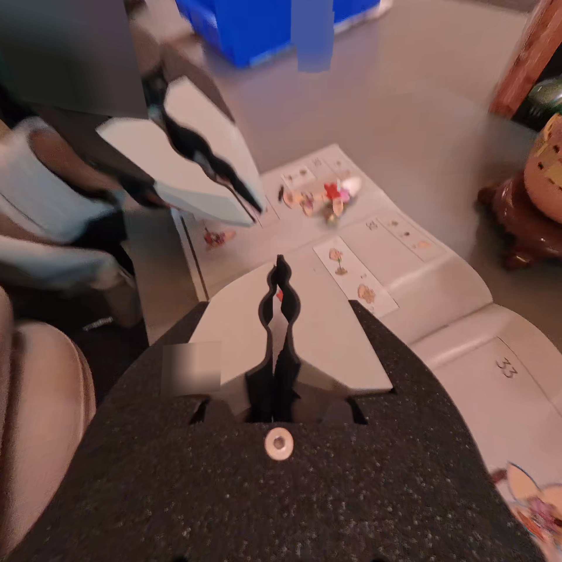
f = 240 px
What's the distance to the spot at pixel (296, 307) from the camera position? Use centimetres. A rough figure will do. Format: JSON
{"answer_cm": 9}
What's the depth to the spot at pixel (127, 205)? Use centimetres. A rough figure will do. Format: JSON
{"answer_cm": 25}
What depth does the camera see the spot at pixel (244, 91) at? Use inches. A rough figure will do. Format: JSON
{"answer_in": 13}
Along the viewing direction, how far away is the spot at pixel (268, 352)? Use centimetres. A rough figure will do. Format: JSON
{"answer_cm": 7}
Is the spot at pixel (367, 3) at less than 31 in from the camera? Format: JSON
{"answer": true}
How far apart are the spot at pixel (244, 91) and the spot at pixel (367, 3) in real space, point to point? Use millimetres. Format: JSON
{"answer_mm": 259}
